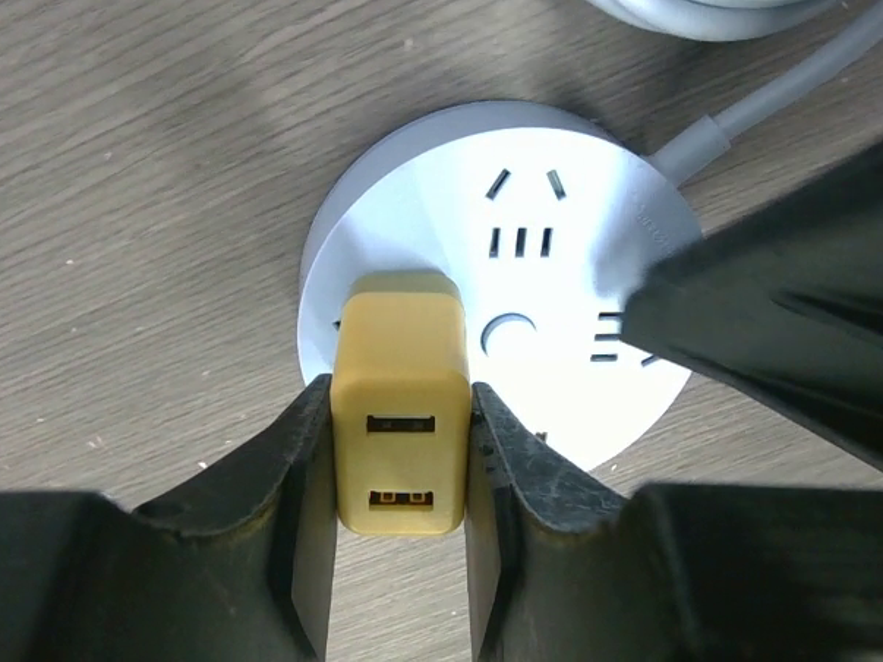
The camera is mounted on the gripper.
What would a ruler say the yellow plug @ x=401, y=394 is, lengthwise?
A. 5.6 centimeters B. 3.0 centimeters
A
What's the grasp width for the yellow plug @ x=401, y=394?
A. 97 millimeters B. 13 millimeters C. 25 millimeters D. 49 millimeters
C
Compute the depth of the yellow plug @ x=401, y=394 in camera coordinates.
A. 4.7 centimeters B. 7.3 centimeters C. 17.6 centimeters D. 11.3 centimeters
D
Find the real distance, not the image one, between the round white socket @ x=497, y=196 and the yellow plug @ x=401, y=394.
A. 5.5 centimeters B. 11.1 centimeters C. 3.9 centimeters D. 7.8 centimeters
A
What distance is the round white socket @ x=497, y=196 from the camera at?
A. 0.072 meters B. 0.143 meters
B
